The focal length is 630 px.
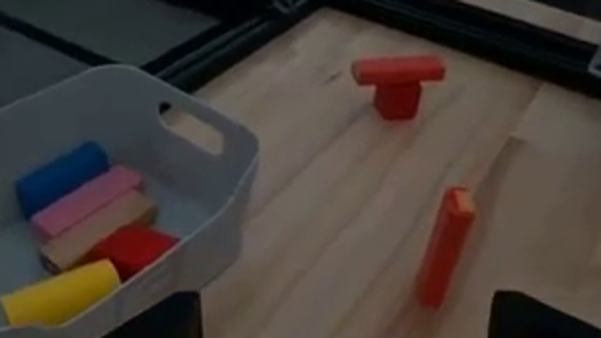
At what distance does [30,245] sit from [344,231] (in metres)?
0.204

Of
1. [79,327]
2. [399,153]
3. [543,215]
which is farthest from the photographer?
[399,153]

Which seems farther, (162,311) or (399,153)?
(399,153)

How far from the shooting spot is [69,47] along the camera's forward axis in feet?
7.566

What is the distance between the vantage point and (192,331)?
3.69 inches

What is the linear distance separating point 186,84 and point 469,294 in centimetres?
29.4

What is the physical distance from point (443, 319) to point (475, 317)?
0.065ft

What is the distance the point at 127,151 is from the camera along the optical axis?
440 mm

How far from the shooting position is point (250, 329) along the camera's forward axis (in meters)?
0.361

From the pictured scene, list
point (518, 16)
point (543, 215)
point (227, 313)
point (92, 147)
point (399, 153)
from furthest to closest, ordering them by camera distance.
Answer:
point (518, 16), point (399, 153), point (543, 215), point (92, 147), point (227, 313)

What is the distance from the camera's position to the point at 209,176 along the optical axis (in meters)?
0.409

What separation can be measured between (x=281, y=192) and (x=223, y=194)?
6.6 cm

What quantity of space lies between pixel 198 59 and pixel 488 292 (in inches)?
12.78

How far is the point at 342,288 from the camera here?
39.3cm

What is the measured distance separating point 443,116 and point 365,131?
79 mm

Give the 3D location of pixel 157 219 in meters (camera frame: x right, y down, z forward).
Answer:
(-0.096, 0.034, 0.420)

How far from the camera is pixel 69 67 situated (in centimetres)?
220.3

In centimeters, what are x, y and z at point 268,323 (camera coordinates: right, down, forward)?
(-1.9, 9.1, 36.6)

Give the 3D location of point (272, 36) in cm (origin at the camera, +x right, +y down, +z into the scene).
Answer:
(-2.8, -13.1, 64.2)

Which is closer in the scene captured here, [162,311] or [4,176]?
[162,311]

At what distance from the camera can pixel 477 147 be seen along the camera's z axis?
20.76 inches

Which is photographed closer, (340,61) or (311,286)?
(311,286)

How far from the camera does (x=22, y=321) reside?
12.71 inches
